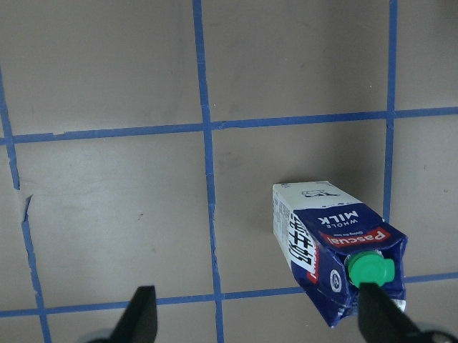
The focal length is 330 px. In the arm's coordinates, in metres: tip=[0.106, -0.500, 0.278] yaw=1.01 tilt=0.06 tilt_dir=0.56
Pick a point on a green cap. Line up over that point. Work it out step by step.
Green cap: at (368, 267)
Spot straight below the gripper: (229, 186)
Gap right in the picture: about 0.098 m
Gap up in the picture: about -0.033 m
Picture right, in the arm's axes = (cos(yaw), sin(yaw)) = (cos(1.01), sin(1.01)) = (0.532, 0.847)
Picture up, in the arm's axes = (-sin(yaw), cos(yaw)) = (-0.847, 0.532)
Move = gap right * picture right + gap up * picture up = 0.098 * (0.532, 0.847) + (-0.033) * (-0.847, 0.532) = (0.080, 0.065) m
Goal = tip + move = (0.106, -0.500) + (0.080, 0.065) = (0.186, -0.435) m
Distance to move = sqrt(0.080^2 + 0.065^2) = 0.103 m
Lined up already (within 0.02 m)? 0.103 >= 0.02, so no
